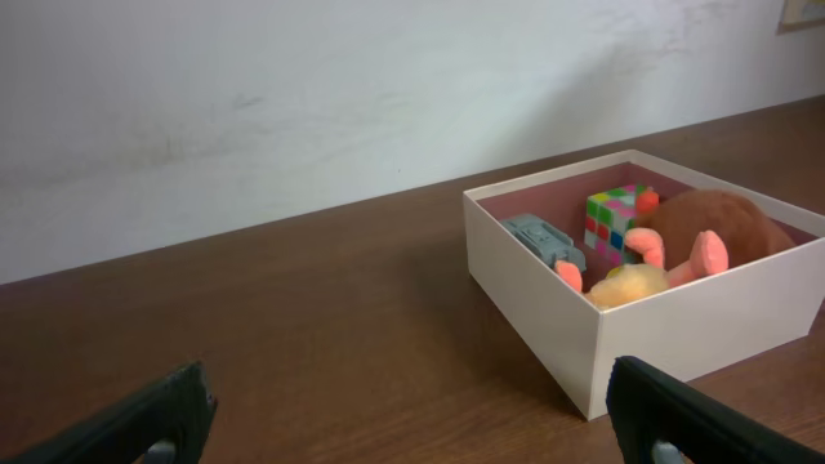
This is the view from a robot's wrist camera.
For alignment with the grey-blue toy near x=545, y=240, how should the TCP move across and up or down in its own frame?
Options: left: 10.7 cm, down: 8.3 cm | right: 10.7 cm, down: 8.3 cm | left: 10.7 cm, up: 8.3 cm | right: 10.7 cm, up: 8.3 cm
right: 10.7 cm, down: 8.3 cm
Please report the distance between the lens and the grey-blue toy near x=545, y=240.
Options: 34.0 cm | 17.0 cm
34.0 cm
